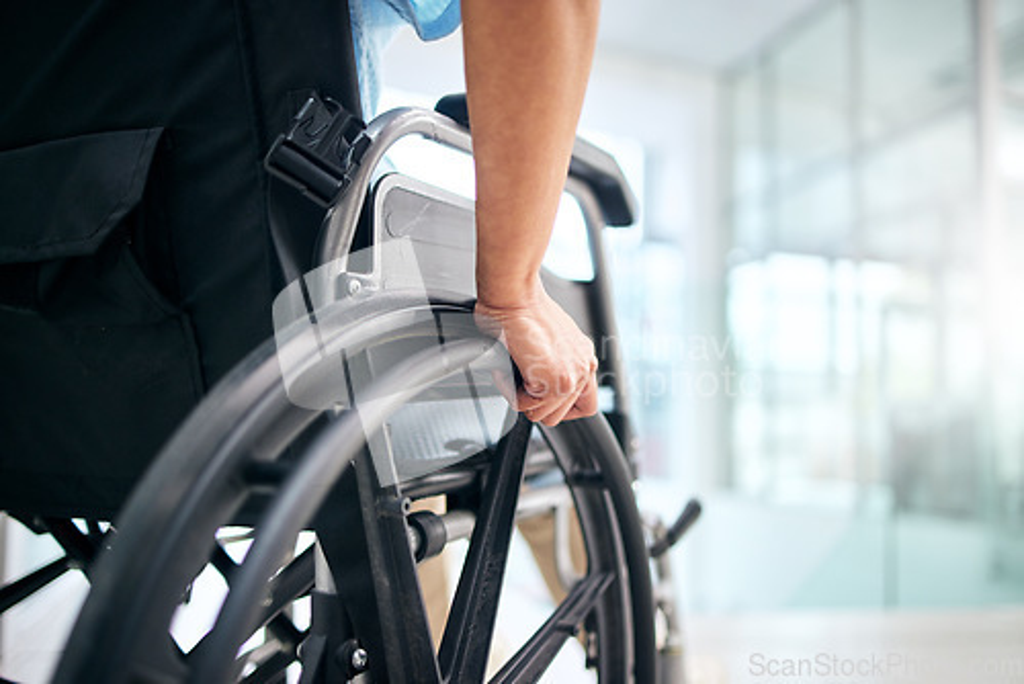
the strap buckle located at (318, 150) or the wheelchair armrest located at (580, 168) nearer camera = The strap buckle
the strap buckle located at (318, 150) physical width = 5.2 centimetres
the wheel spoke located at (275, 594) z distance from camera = 69.2 centimetres
